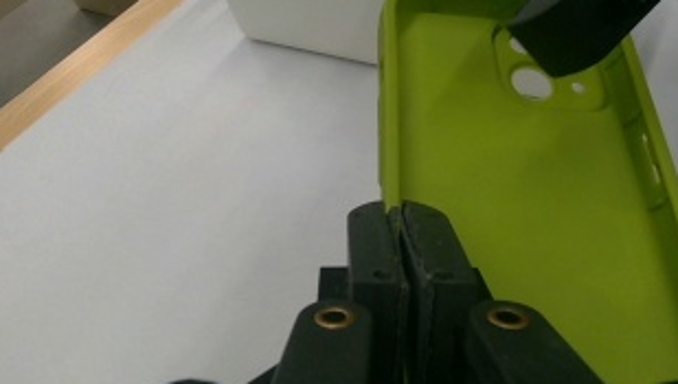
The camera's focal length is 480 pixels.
what depth is the point at (424, 51) at -> 13.6 cm.
Report the point-to-point distance between the point at (459, 91) and the case located at (525, 238). -> 4.6 cm.
How far off is the case located at (525, 238) from whoever took this picture? -> 10.2 cm.
Distance to the point at (518, 192) exceeds distance to the point at (356, 273) by how much? -> 3.2 cm.
Say the depth of the point at (191, 238). -> 27.8 cm.
